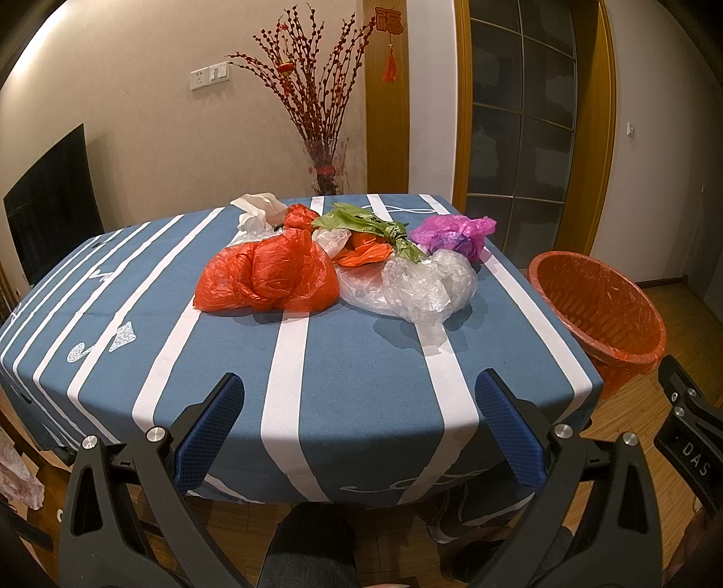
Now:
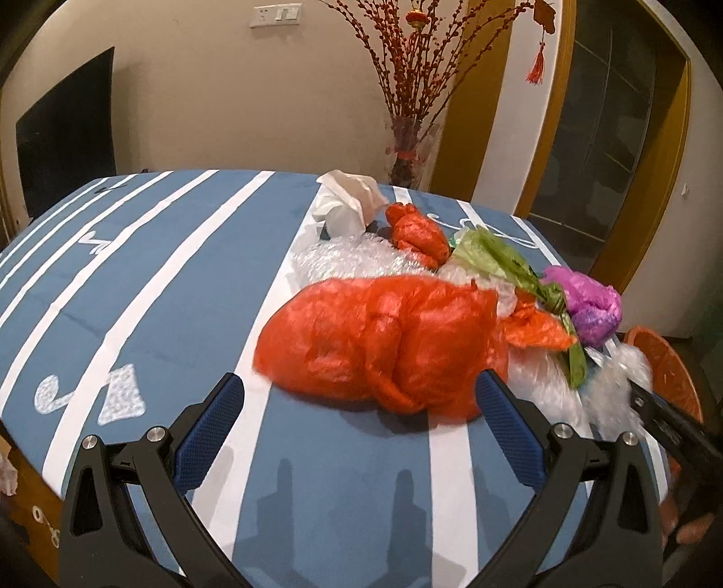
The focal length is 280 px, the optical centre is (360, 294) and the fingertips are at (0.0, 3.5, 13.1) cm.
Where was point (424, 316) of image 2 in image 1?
[259, 249]
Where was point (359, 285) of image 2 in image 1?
[236, 247]
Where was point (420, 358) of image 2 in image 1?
[257, 271]
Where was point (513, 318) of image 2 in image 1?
[353, 251]
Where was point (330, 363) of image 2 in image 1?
[222, 288]
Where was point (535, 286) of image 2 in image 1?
[373, 228]
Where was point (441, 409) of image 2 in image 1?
[287, 306]
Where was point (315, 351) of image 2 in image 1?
[215, 284]
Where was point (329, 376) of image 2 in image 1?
[222, 295]
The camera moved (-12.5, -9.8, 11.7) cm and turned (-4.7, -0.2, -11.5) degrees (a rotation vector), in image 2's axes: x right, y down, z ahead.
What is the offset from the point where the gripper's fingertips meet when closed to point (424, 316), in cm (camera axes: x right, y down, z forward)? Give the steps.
Match in image 1: (259, 249)
Lens distortion: too large to triangulate
Estimated depth ≈ 14.7 cm
Right of the camera = (x - centre x) * depth / focal length = (424 - 360) * 14.7 / 280 = 3.4 cm
Down from the camera = (y - centre y) * depth / focal length = (316 - 294) * 14.7 / 280 = 1.2 cm
From the fingertips = (right, down, depth) - fingertips = (3.4, 1.2, 14.7) - (0.0, 3.5, 13.1) = (3.4, -2.3, 1.6) cm
Between the fingers? no
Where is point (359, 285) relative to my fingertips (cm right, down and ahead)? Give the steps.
Match in image 1: (236, 247)
Lens distortion: too large to triangulate
Estimated depth ≈ 17.1 cm
Right of the camera = (x - centre x) * depth / focal length = (359 - 360) * 17.1 / 280 = -0.1 cm
Down from the camera = (y - centre y) * depth / focal length = (285 - 294) * 17.1 / 280 = -0.5 cm
From the fingertips = (right, down, depth) - fingertips = (-0.1, -0.5, 17.1) - (0.0, 3.5, 13.1) = (-0.1, -4.0, 4.0) cm
Between the fingers? no
